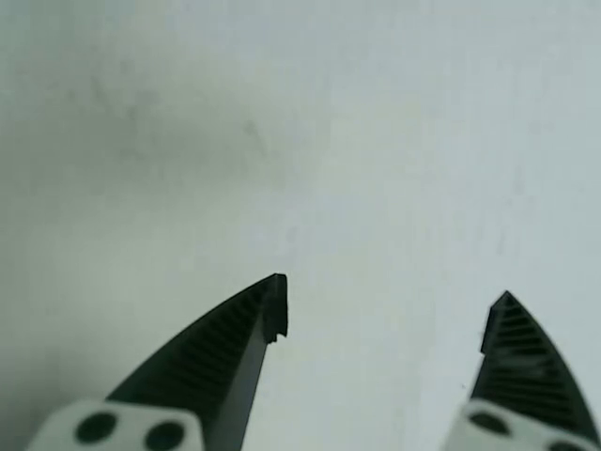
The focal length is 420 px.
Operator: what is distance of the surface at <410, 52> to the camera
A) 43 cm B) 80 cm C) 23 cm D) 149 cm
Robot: C
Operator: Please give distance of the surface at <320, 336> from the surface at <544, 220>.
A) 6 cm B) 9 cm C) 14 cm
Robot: C
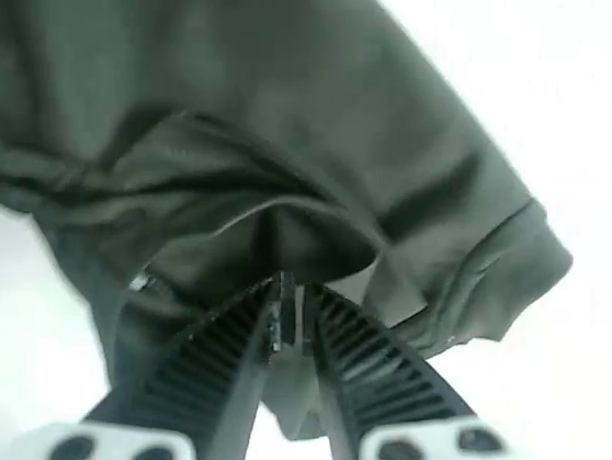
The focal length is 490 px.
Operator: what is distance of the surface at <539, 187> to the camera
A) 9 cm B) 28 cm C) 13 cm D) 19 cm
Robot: D
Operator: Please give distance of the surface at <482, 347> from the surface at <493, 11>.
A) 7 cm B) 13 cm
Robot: B
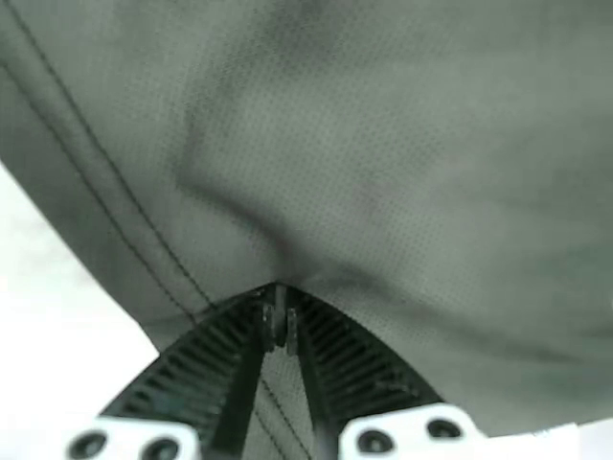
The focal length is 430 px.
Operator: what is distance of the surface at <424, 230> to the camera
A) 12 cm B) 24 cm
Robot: A
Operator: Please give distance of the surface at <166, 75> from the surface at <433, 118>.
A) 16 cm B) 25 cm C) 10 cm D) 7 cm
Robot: D
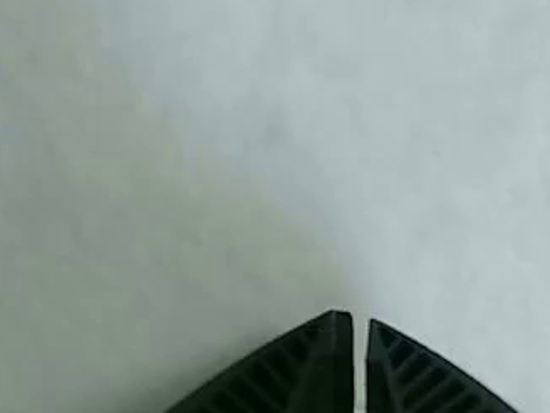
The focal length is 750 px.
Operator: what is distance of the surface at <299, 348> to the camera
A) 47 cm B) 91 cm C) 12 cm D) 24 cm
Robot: C
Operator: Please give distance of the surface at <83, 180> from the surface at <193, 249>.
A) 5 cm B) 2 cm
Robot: B
